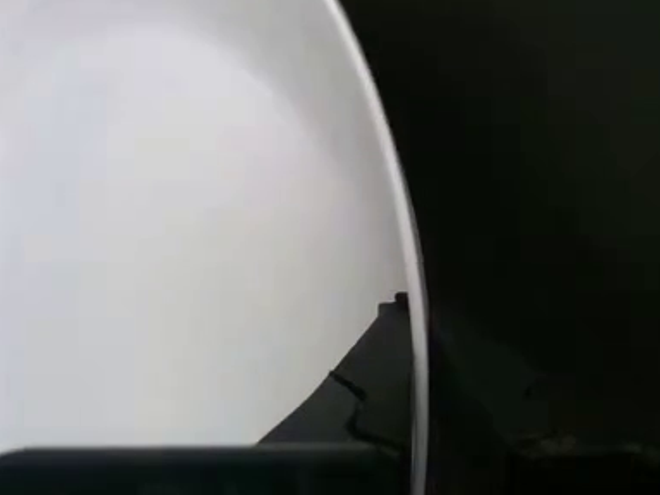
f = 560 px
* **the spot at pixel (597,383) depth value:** 134 millimetres
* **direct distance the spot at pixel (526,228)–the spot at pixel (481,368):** 79 millimetres
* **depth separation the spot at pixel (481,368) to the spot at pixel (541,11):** 67 millimetres
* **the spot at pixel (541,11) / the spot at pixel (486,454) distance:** 122 millimetres
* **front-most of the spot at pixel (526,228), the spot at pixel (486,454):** the spot at pixel (486,454)
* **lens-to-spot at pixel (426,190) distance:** 165 millimetres
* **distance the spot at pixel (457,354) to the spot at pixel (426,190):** 90 millimetres
